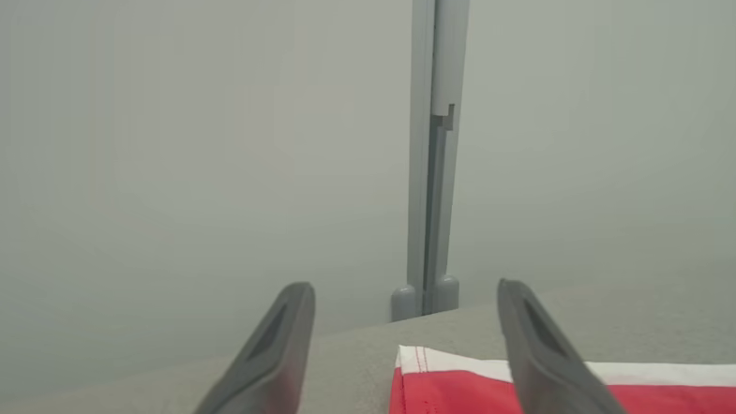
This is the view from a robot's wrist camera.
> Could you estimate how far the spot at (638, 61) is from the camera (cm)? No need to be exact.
68
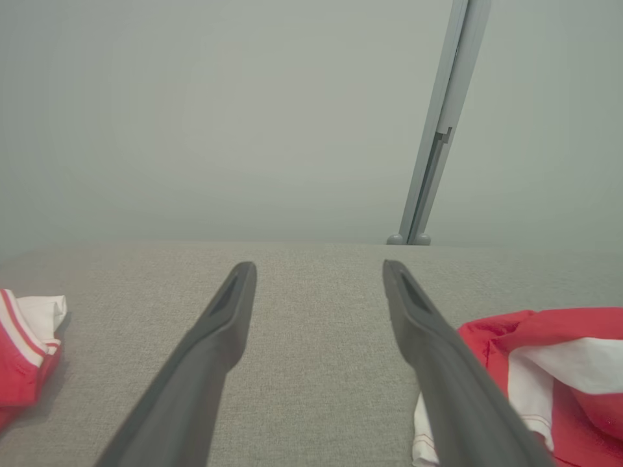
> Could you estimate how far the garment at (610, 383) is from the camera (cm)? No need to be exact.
20
